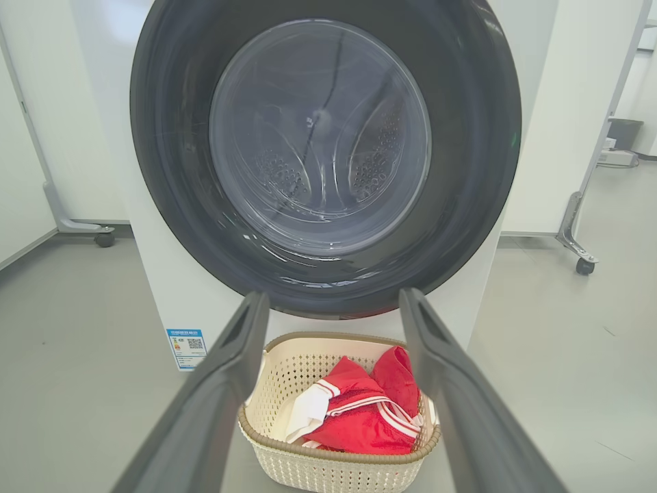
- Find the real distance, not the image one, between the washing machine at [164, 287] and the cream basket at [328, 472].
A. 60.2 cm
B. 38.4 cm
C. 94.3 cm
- B
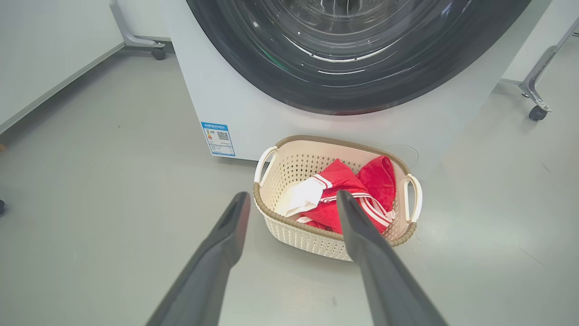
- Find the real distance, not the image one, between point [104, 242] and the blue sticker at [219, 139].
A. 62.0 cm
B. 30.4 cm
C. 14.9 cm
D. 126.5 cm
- B
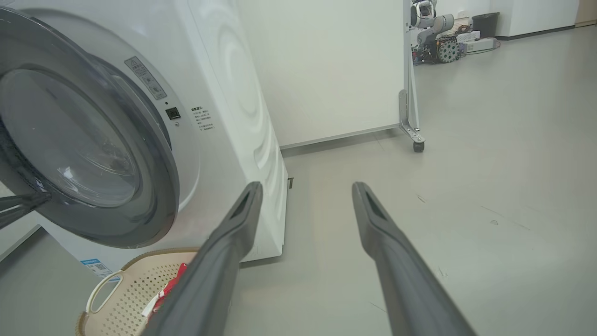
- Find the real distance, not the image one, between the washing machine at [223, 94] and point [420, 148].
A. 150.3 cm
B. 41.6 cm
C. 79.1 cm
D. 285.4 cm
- C
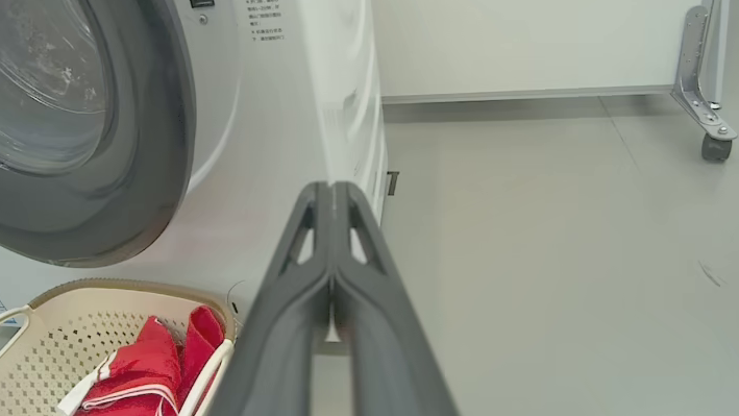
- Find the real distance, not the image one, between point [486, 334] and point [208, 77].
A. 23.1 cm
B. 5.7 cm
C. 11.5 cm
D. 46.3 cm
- D
